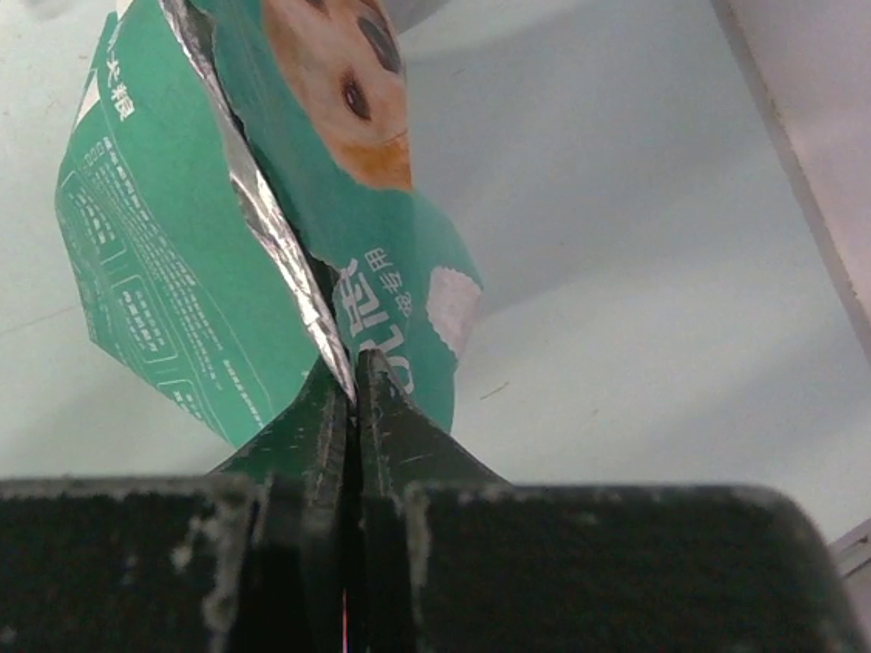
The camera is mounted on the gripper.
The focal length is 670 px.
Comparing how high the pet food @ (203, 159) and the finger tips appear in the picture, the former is higher.
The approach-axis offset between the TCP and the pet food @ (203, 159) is 4.8 cm.
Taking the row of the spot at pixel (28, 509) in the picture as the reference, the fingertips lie above it.
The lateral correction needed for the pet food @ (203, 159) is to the left.
